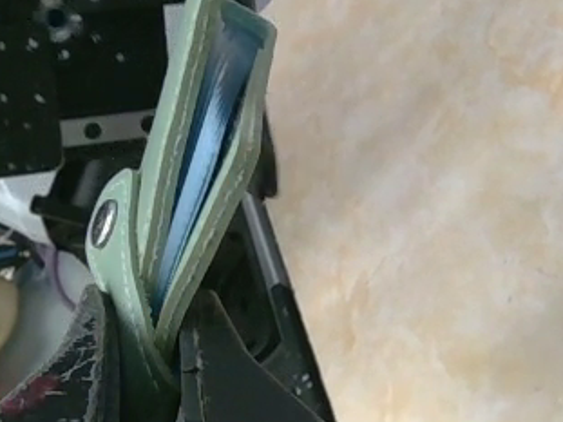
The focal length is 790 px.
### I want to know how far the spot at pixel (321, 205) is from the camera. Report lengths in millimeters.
approximately 540 millimeters

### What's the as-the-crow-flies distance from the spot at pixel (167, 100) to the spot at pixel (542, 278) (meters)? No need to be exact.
approximately 0.30 meters

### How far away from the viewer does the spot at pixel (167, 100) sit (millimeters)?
approximately 127 millimeters

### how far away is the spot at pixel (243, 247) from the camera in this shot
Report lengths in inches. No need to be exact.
approximately 22 inches

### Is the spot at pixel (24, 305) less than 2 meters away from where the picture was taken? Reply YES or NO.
YES

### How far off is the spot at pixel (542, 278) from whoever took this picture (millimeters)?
approximately 388 millimeters

